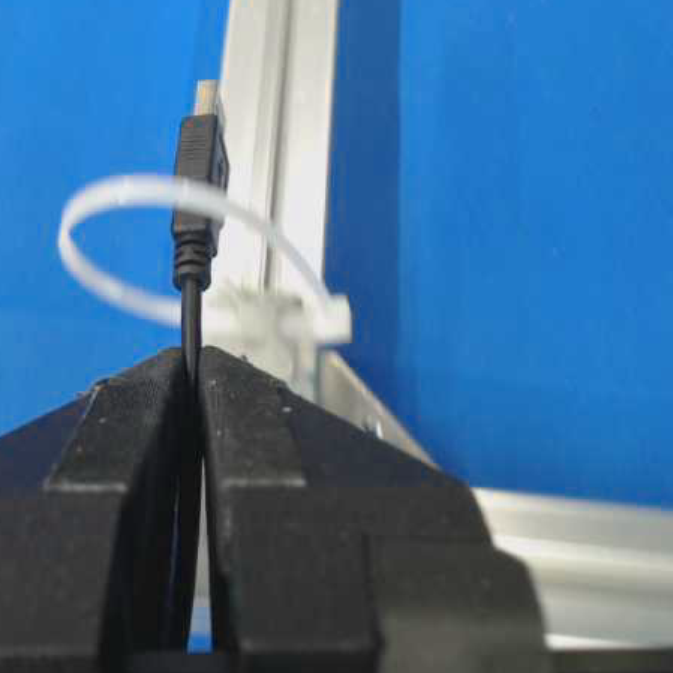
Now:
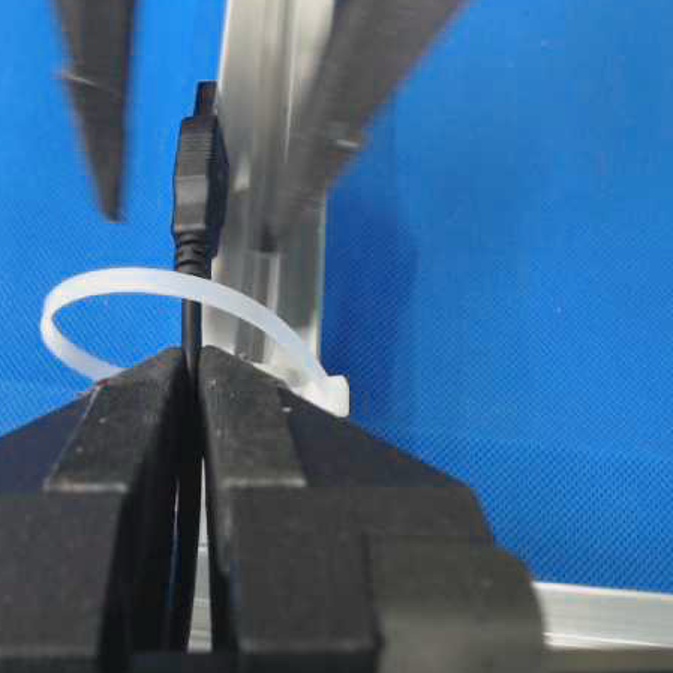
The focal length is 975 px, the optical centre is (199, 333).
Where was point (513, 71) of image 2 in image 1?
[513, 28]
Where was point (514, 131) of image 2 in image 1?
[514, 84]
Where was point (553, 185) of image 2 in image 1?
[551, 136]
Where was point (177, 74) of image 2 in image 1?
[188, 28]
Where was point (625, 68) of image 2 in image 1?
[623, 26]
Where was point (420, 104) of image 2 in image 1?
[423, 58]
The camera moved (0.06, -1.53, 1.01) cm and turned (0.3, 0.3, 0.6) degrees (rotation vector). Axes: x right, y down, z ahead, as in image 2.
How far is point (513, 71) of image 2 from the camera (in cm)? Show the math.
Same point in image 1: (513, 28)
Lens distortion: small
Corrected for the turn = (513, 28) rotated by (-0.3, -0.3, -0.6) degrees = (504, 31)
Disparity in y = 31 - 71 = -40 px
Pixels from centre = 31 - 333 = -302 px
Depth = (focal length * move down - pixels from centre * move ahead) / disparity = (975 * (-1.53) - (-302) * 1.01) / (-40) = (-1491.75 - (-305.02)) / (-40) = -1186.73 / (-40) = 29.7 cm
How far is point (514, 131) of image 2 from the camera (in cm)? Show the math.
Same point in image 1: (514, 84)
Lens distortion: small
Corrected for the turn = (514, 84) rotated by (-0.3, -0.3, -0.6) degrees = (505, 87)
Disparity in y = 87 - 131 = -44 px
Pixels from centre = 87 - 333 = -246 px
Depth = (focal length * move down - pixels from centre * move ahead) / disparity = (975 * (-1.53) - (-246) * 1.01) / (-44) = (-1491.75 - (-248.46)) / (-44) = -1243.29 / (-44) = 28.3 cm
